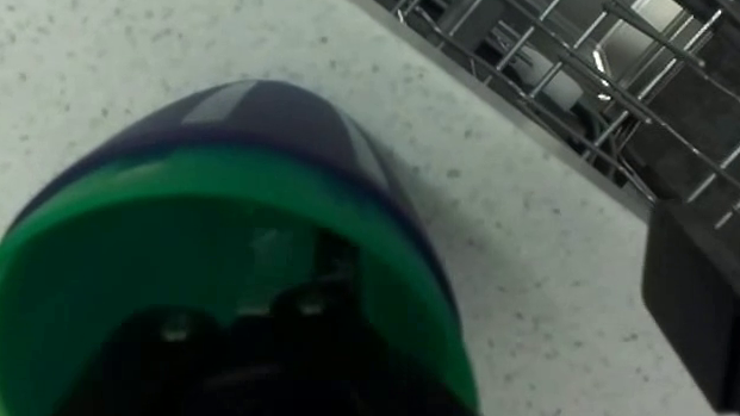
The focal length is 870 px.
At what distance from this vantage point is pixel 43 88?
20.2cm

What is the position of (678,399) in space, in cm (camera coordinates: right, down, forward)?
(8.1, 5.0, 23.9)

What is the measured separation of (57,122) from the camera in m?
0.206

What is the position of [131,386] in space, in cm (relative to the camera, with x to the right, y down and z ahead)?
(-2.9, 2.1, 10.5)

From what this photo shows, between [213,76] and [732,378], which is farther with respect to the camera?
[213,76]

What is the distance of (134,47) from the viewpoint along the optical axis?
0.199m

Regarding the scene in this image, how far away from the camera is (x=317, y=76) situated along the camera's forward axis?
203 mm

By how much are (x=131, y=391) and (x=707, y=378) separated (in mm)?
92

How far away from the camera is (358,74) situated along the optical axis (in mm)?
202

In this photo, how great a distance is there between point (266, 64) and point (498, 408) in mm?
111

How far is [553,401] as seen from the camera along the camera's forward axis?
0.784 feet

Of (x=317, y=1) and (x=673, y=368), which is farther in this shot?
(x=673, y=368)

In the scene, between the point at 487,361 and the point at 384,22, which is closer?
the point at 384,22

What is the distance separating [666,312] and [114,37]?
0.132m

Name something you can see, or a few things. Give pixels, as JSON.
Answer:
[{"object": "green cup", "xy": [81, 273]}]

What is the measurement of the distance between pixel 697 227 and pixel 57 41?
142mm

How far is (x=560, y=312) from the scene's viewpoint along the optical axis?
0.228 meters

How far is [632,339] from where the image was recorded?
23.2 cm
